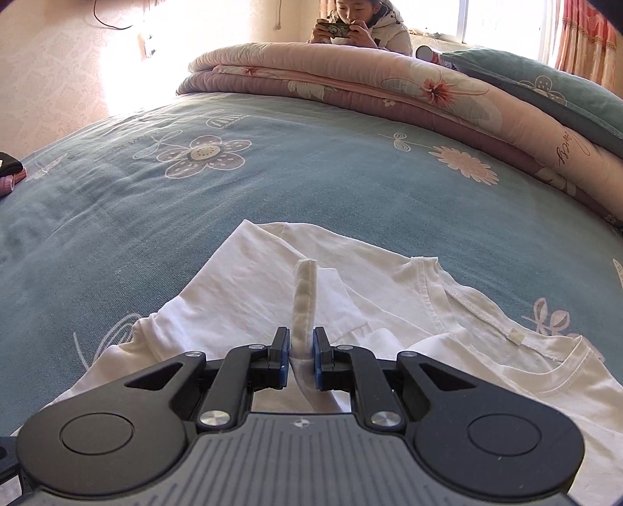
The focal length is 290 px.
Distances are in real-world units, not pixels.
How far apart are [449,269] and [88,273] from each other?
0.350 meters

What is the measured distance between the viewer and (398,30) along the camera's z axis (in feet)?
2.684

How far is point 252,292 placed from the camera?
218 mm

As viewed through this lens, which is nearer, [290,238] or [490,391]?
[490,391]

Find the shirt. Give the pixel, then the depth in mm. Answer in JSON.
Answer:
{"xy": [249, 288], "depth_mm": 220}

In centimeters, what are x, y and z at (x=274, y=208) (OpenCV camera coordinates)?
(-2.9, -6.5, 31.0)

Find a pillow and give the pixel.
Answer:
(545,90)

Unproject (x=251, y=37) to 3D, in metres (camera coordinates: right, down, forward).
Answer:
(-0.375, -1.732, 1.647)

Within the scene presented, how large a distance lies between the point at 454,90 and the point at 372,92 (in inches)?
8.91

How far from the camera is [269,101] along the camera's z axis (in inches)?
28.80

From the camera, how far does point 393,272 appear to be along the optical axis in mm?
247

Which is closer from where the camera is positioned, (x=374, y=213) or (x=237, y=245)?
(x=237, y=245)

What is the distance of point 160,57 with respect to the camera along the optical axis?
1216 mm

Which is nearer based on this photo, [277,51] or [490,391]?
[490,391]

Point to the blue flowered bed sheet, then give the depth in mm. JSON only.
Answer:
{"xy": [272, 175], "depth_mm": 370}

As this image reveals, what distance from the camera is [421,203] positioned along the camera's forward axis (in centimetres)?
33.7

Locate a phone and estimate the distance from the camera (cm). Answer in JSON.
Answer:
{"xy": [339, 29], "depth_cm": 76.3}

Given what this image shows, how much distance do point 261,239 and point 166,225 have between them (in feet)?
0.364

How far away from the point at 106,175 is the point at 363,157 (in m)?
0.420

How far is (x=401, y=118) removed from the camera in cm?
64.0

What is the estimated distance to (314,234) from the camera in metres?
0.268
